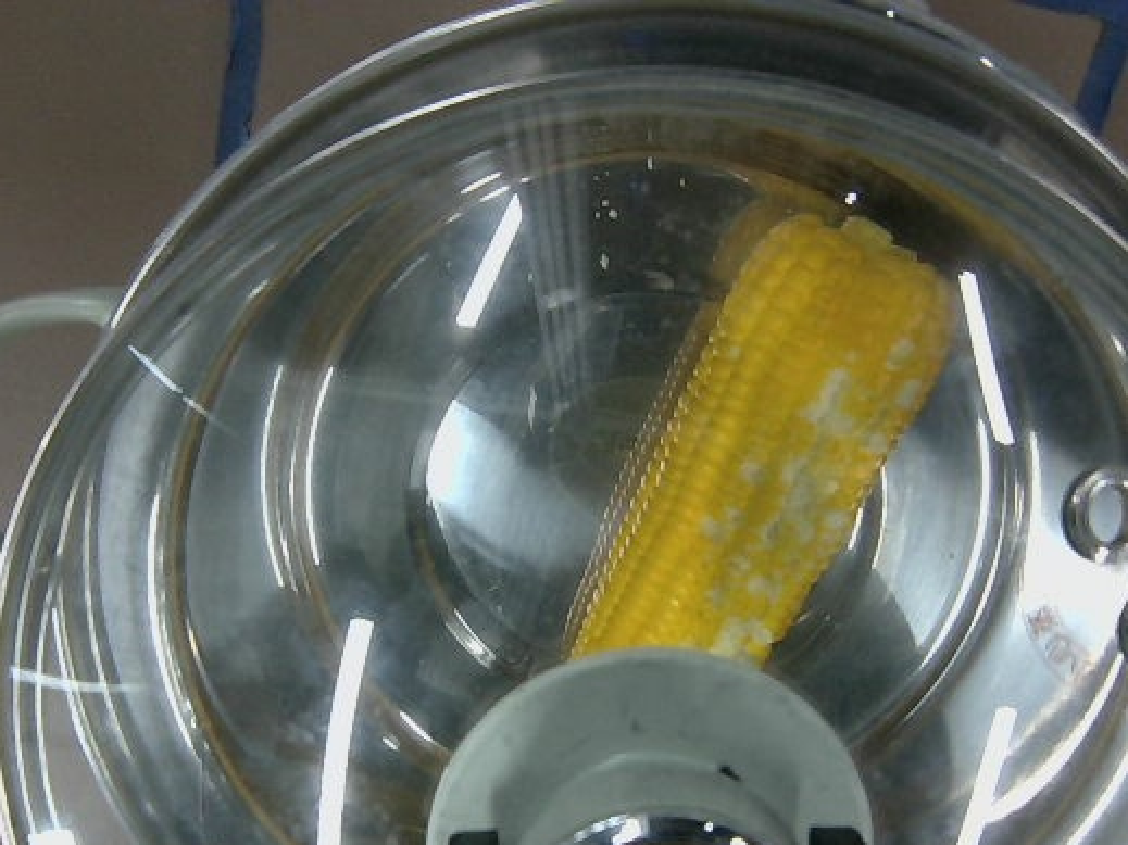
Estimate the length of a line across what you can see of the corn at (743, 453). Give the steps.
True size ≈ 5.6 cm
Edges: (656, 405), (858, 516)
Apparent size = √((858 - 656)² + (516 - 405)²) = 230 px
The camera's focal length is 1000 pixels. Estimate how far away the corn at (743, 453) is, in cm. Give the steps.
Distance from the camera = focal length · true size / apparent size = 1000 · 5.6 / 230 = 24.3 cm
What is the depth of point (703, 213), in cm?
22.6
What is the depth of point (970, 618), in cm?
24.7
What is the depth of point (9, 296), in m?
0.314
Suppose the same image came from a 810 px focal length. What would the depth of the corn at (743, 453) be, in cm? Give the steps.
Distance from the camera = focal length · true size / apparent size = 810 · 5.6 / 230 = 19.7 cm
